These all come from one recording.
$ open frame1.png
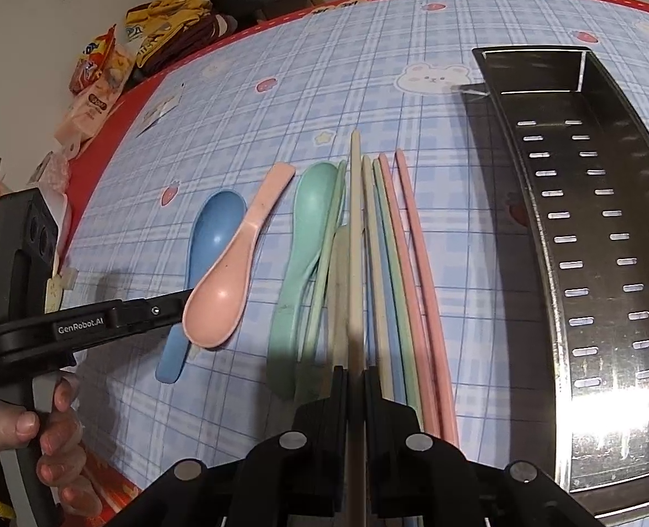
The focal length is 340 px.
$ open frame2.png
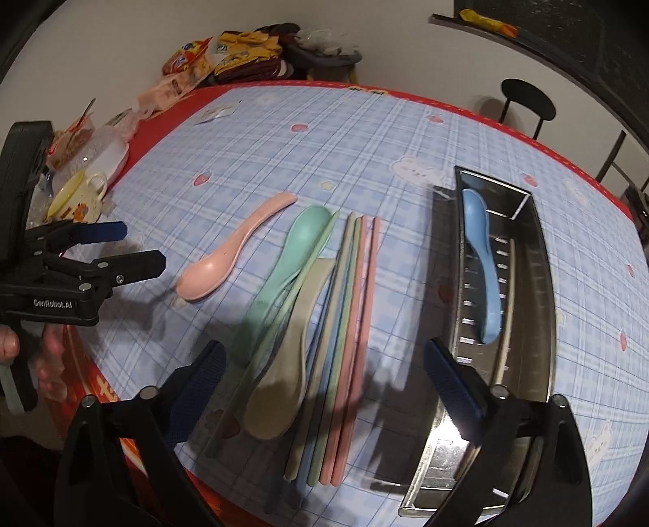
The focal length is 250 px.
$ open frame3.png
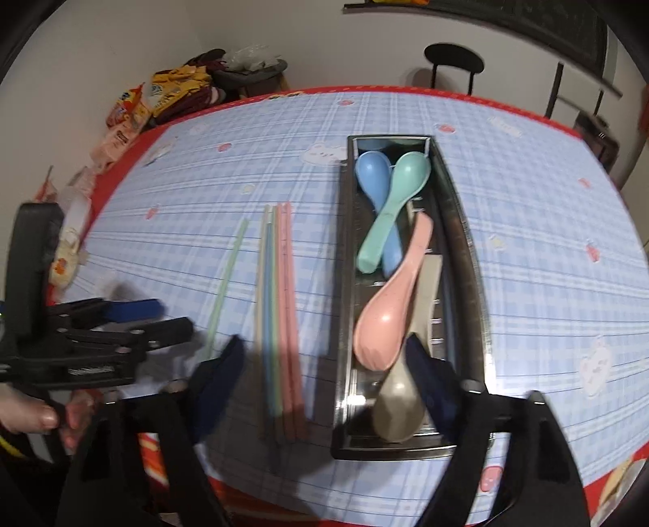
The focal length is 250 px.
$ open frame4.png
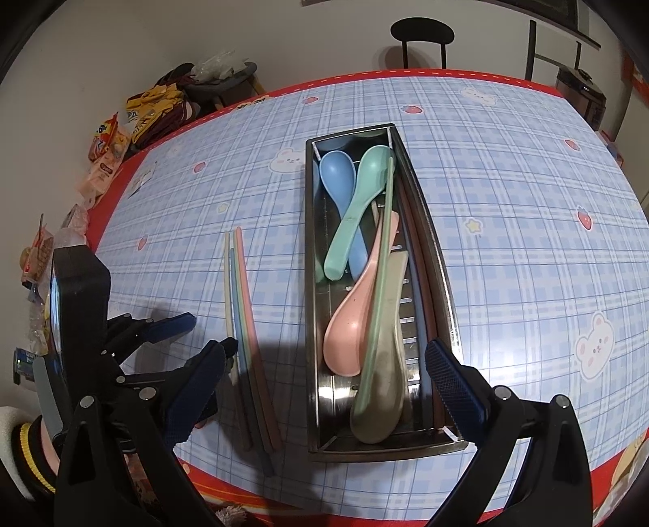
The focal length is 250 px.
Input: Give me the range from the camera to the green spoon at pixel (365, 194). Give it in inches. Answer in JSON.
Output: {"estimate_in": 8.5}
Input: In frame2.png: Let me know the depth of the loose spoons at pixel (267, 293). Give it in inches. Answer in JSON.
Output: {"estimate_in": 7.3}
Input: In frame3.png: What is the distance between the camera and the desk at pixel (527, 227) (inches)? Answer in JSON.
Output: {"estimate_in": 7.8}
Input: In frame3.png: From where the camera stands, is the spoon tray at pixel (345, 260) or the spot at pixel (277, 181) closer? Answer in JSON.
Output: {"estimate": "spoon tray at pixel (345, 260)"}
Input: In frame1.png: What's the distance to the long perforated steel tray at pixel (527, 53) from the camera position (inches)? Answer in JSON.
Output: {"estimate_in": 7.0}
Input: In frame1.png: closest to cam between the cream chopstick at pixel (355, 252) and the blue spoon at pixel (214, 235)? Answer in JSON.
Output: {"estimate": "cream chopstick"}
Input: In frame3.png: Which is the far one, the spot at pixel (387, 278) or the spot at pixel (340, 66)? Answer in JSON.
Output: {"estimate": "spot at pixel (340, 66)"}
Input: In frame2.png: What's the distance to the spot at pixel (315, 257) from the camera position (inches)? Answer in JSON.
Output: {"estimate_in": 8.0}
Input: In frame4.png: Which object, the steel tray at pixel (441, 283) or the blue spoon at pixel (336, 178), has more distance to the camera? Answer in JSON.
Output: {"estimate": "blue spoon"}
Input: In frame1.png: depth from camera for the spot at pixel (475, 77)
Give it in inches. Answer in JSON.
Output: {"estimate_in": 9.2}
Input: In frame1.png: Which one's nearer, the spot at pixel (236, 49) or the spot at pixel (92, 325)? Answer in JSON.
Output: {"estimate": "spot at pixel (92, 325)"}
